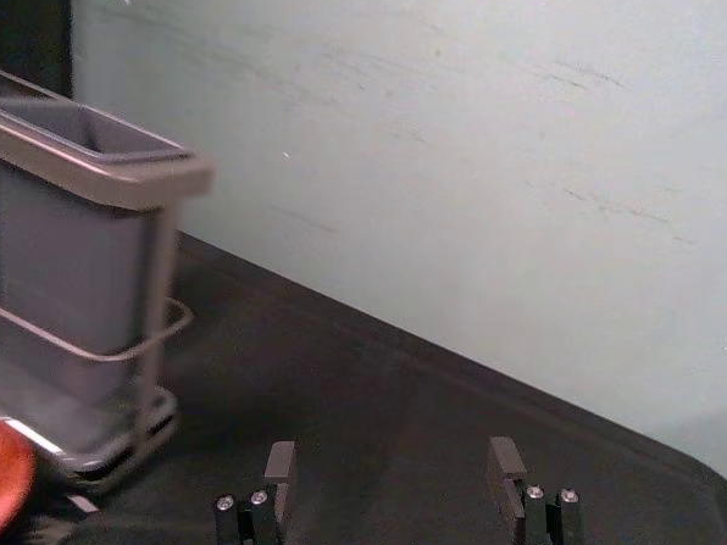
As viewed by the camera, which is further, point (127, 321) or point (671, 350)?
point (671, 350)

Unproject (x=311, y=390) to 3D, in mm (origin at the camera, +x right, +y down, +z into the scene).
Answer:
(-38, 86, 346)

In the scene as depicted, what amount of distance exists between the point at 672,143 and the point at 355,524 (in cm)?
60.8

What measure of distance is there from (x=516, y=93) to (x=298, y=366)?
0.49m

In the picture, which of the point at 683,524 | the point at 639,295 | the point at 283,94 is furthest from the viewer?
the point at 283,94

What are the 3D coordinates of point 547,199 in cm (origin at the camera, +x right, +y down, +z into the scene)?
(25.7, -10.3, 67.6)

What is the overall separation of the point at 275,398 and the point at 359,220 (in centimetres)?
47.4

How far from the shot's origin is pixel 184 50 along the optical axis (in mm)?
759

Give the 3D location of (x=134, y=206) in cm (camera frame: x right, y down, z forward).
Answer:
(-8.3, -2.4, 17.3)

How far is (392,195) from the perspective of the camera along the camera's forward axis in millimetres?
739

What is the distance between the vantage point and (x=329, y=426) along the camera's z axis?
1.052 ft

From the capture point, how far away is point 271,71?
2.395 ft

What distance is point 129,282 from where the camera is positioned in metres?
0.21

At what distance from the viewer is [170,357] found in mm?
333

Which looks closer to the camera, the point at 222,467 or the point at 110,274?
the point at 110,274

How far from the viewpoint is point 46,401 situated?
24.6 cm

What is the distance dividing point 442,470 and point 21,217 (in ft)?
0.91

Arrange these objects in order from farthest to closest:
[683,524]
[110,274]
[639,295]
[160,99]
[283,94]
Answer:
[160,99] → [283,94] → [639,295] → [683,524] → [110,274]

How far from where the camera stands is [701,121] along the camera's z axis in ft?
1.95

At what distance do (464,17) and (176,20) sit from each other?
0.44 metres

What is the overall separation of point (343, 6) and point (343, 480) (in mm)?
630

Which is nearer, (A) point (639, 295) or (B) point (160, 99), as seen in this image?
(A) point (639, 295)

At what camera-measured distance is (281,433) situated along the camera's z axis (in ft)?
0.99
